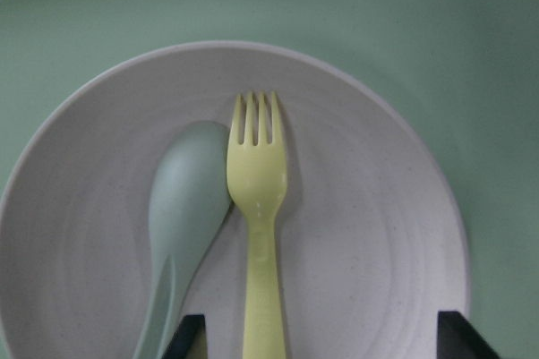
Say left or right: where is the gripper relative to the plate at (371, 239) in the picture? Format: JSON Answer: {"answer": "left"}
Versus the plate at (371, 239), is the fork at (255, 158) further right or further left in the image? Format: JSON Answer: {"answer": "left"}
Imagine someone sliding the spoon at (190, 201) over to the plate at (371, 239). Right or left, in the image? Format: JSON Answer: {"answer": "right"}
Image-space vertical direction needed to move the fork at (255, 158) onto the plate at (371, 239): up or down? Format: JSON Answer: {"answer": "down"}
